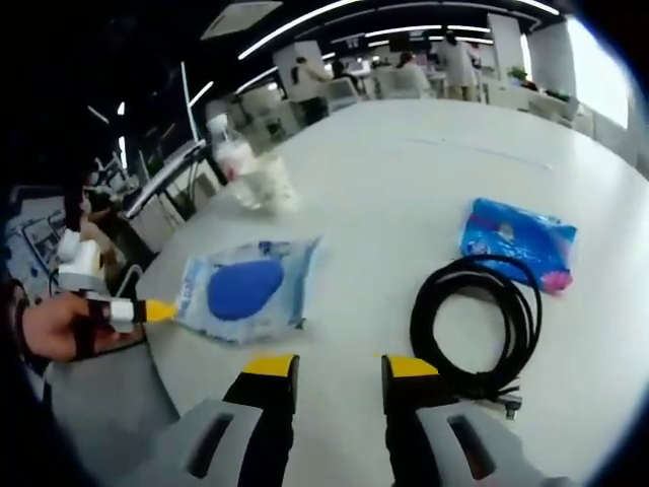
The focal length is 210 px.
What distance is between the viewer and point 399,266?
19.2cm

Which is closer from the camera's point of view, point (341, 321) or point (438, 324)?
point (438, 324)

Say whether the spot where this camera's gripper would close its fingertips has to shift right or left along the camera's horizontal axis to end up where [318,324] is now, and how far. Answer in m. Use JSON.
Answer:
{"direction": "left", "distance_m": 0.025}

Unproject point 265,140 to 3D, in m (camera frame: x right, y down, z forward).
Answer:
(-1.291, -2.086, 3.454)

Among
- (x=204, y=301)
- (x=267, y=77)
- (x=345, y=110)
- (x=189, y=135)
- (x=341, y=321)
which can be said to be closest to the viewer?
(x=341, y=321)

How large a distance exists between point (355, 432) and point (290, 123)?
4085mm

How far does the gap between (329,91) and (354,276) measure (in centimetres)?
294.7

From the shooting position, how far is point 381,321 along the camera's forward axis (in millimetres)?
162

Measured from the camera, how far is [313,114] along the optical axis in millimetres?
2736

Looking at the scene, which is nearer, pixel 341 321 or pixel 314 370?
pixel 314 370

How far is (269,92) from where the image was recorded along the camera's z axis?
3.063m

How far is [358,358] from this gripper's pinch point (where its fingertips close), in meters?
0.030

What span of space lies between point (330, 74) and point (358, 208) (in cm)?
304.6

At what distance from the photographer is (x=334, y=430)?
0.365 ft

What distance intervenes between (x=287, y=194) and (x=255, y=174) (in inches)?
2.42

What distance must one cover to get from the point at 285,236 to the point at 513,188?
32.7 cm

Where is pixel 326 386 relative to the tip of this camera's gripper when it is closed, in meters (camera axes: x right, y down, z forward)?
(-0.018, 0.043, 0.010)

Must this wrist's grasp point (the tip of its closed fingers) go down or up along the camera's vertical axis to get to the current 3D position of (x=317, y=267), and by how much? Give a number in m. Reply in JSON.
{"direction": "up", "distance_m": 0.040}

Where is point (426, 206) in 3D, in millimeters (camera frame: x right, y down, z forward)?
(109, -55, 236)

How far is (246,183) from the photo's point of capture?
0.278 m

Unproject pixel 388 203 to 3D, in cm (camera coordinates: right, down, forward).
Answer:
(6.8, -6.2, 25.9)

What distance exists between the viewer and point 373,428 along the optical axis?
0.349ft

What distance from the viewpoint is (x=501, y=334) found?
0.388ft

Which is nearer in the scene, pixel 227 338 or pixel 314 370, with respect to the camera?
pixel 314 370

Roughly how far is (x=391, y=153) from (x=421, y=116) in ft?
1.030

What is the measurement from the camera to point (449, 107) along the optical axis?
55.9cm

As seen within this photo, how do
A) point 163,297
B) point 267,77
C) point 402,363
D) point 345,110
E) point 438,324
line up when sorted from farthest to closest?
point 267,77
point 345,110
point 163,297
point 438,324
point 402,363
